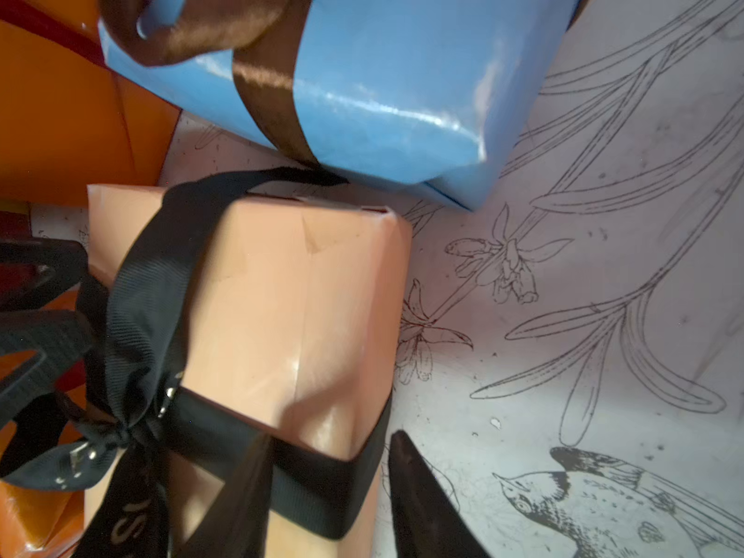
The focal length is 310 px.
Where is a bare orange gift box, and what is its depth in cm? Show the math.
Location: (16, 122)
Opposite edges: (17, 199), (37, 36)
Span in pixels = √((37 - 17)² + (199 - 36)²) = 164 px
Real span ≈ 6.8 cm
Depth = focal length × real span / span in pixels = 310 × 6.8 / 164 = 12.9 cm
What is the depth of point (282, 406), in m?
0.098
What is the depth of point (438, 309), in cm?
14.5
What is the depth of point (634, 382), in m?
0.120
